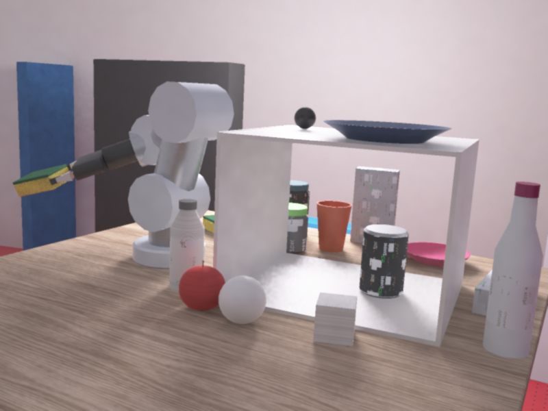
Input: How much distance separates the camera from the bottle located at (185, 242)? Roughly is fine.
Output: About 940 mm from the camera.
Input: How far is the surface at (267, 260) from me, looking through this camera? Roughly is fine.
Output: Somewhere near 1110 mm.
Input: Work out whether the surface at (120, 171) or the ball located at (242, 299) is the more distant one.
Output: The surface at (120, 171), by depth.
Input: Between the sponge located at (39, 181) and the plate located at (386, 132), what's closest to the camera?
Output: That's the plate.
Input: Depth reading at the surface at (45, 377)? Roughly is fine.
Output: 661 mm or so.
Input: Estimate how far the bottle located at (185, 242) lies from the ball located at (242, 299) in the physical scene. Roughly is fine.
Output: 181 mm or so.
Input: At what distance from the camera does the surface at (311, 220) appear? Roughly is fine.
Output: It's about 2636 mm away.
